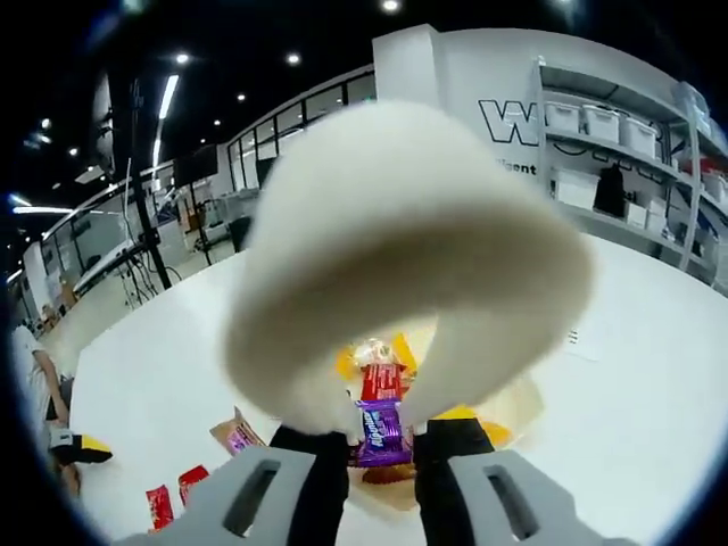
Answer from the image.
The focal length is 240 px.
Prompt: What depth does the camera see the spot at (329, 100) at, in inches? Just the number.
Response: 115.4

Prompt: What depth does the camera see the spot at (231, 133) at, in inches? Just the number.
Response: 155.2

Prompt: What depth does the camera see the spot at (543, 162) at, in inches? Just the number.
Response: 48.4

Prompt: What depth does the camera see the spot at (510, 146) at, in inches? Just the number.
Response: 68.6

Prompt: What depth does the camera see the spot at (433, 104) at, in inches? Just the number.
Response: 68.5

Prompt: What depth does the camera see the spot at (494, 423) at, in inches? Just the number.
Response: 5.2

